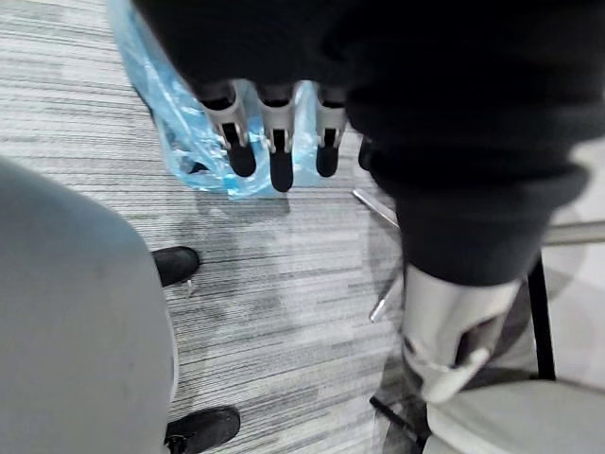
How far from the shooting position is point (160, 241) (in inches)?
20.24

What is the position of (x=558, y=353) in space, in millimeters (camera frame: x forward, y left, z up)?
(818, -710, -343)

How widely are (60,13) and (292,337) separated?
72.7 cm

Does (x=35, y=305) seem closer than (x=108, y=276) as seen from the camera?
Yes

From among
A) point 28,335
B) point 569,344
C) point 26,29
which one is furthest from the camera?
point 569,344

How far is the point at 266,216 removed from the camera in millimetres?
599

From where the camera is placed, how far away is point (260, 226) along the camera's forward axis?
0.592 meters

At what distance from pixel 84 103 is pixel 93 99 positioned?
0.049ft

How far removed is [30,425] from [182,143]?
0.261 m

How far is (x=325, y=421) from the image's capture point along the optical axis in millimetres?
616

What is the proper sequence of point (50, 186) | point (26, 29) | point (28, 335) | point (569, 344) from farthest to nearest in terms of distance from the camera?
point (569, 344) → point (26, 29) → point (50, 186) → point (28, 335)

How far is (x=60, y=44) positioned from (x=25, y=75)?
77 mm

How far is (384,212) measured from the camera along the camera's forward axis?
696 mm

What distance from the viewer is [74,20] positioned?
0.493 metres

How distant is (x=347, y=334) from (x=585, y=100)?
2.186ft

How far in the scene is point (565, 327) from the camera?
2.629ft

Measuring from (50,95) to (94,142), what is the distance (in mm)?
98

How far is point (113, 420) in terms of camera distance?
141mm

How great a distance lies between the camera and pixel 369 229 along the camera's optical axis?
0.701 meters

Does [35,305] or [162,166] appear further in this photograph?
[162,166]

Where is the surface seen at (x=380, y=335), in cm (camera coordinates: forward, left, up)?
(69.0, -16.8, -24.5)

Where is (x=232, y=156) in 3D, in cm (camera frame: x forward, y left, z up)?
(15.1, 4.2, 4.1)

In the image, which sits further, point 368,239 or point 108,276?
point 368,239
